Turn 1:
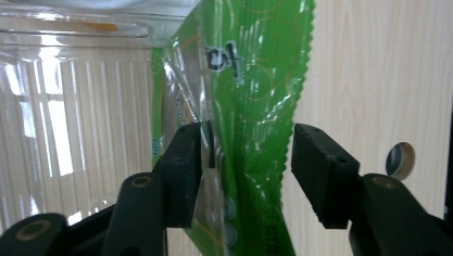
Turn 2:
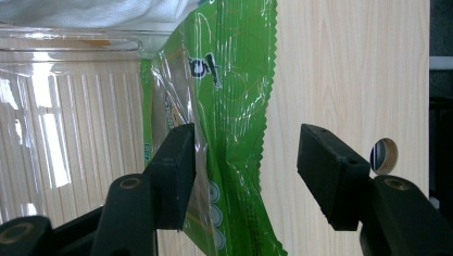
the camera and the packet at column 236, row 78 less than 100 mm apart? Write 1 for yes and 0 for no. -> 1
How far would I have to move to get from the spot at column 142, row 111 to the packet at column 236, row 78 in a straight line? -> 155 mm
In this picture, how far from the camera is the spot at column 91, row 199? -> 201 mm
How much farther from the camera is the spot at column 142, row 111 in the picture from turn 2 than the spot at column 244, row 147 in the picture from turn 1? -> 141 mm
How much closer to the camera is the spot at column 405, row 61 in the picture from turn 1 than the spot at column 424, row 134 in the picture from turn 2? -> 52 mm
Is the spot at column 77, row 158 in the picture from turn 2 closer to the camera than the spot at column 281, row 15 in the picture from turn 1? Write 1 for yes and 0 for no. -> 0
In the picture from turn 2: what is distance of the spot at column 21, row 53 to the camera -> 177 mm
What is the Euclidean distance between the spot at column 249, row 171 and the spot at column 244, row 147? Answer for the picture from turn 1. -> 7 mm
